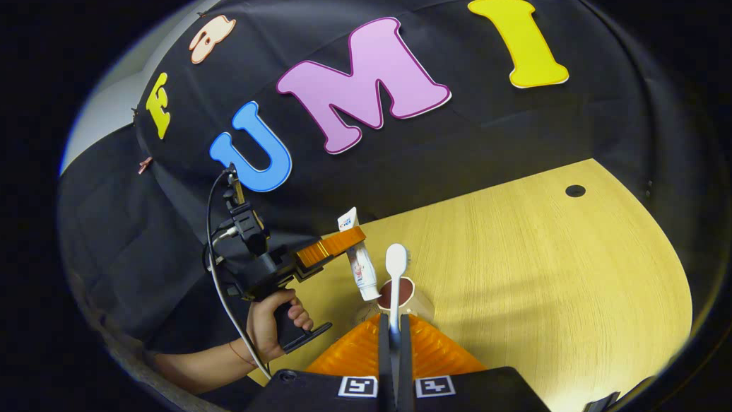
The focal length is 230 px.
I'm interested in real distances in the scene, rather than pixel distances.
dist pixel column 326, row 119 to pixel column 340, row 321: 23 in
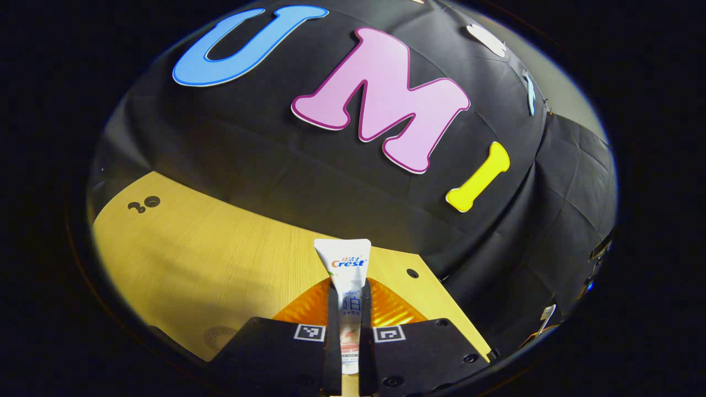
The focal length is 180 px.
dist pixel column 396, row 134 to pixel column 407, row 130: 1 in
